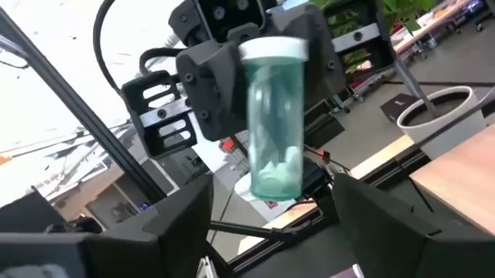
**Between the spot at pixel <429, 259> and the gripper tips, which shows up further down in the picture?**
the spot at pixel <429, 259>

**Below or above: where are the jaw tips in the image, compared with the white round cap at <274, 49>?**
below

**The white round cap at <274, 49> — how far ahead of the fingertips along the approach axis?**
0.6 cm

